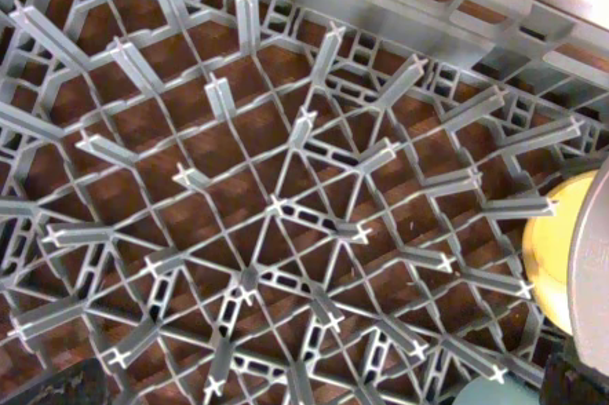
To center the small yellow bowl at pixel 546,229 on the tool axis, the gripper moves 144 mm right and 61 mm down.
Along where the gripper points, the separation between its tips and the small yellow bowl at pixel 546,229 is 192 mm.
